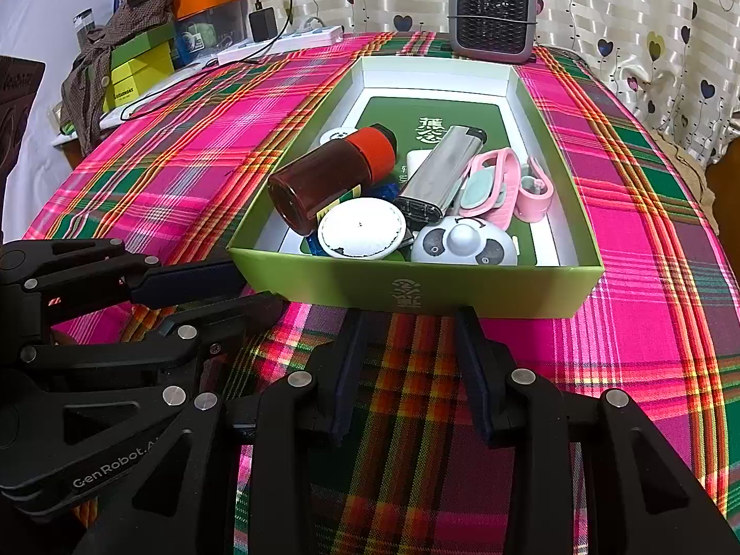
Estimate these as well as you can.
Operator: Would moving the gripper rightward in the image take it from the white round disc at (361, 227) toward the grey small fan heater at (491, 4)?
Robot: yes
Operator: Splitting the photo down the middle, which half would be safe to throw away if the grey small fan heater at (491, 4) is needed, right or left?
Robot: left
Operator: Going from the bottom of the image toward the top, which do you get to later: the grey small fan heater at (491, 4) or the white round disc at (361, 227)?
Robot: the grey small fan heater
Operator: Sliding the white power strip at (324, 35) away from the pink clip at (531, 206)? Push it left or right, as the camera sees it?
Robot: left
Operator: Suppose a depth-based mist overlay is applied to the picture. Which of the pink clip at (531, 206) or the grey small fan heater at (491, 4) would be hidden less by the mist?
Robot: the pink clip
